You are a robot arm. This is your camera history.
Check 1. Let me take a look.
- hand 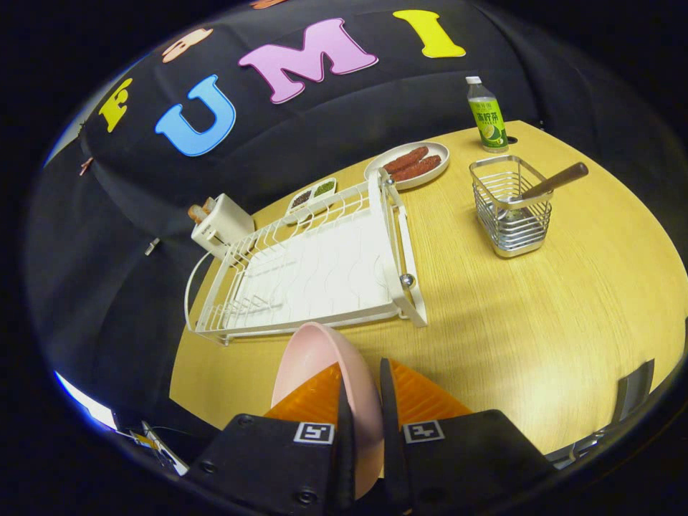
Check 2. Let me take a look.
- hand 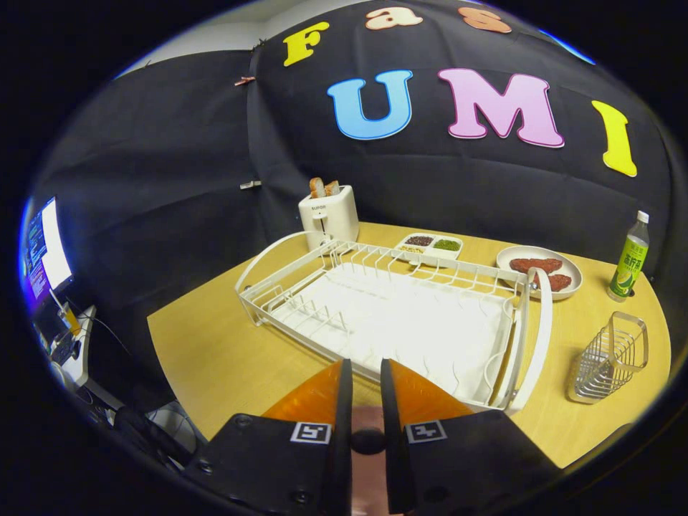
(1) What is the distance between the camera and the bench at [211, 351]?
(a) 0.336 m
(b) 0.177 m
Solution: (a)
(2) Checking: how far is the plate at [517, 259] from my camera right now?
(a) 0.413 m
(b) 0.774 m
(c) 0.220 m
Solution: (a)
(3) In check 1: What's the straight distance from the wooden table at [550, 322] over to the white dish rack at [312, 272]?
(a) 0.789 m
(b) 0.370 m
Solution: (b)
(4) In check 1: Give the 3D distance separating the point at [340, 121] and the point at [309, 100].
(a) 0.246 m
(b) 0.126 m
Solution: (b)
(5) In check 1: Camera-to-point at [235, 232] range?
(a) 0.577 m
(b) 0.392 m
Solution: (a)
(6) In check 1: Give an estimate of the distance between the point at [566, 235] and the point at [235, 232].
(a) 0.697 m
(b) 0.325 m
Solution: (a)
